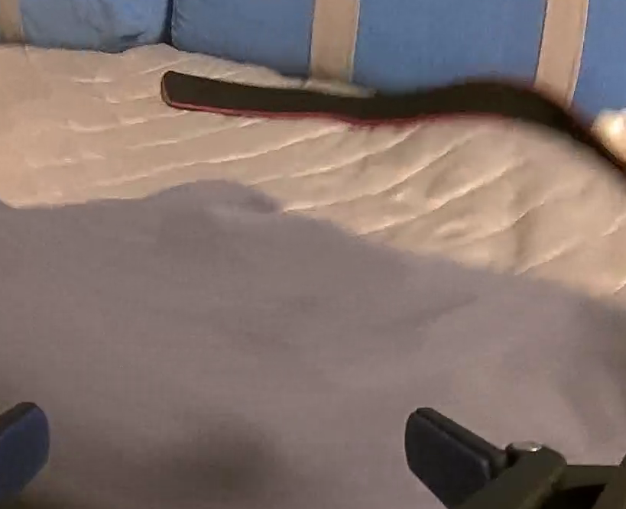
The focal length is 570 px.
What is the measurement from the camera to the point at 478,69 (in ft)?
1.630

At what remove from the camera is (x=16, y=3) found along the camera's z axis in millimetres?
549

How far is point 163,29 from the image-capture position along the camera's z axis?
579 millimetres

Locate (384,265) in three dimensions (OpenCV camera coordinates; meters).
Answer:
(0.036, 0.005, 0.286)

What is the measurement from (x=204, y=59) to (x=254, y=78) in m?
0.065

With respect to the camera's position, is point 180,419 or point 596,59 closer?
point 180,419

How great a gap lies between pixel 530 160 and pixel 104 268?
1.104 feet

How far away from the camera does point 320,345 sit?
0.251m

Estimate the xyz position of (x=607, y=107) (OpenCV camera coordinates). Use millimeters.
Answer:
(284, -140, 480)

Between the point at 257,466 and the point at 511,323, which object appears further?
the point at 511,323

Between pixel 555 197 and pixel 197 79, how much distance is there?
337 millimetres

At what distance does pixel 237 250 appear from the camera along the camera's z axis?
0.911 ft

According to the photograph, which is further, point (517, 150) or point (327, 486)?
point (517, 150)

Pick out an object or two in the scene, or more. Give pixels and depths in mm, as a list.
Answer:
- grey-lilac fleece garment [233, 323]: 259 mm
- quilted bed [309, 139]: 474 mm

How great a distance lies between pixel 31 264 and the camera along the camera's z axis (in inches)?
10.91

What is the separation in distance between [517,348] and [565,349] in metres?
0.025

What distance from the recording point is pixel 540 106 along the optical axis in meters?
0.474

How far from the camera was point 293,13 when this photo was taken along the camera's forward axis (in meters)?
0.517
